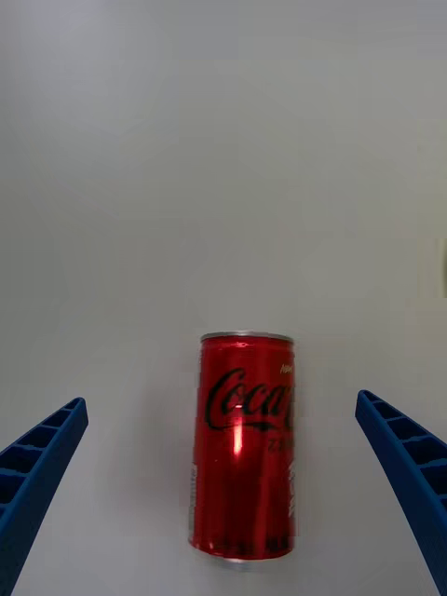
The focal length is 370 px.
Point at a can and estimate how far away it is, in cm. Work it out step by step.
Position in the image: (244, 447)
Endpoints: (241, 559), (247, 334)
Size in the image = √((247 - 241)² + (559 - 334)²) = 225 px
Physical size ≈ 9.7 cm
Depth = focal length · physical size / size in the image = 370 · 9.7 / 225 = 16.0 cm
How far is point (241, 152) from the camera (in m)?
0.272
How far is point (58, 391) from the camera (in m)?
0.213
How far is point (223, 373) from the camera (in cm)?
17.9
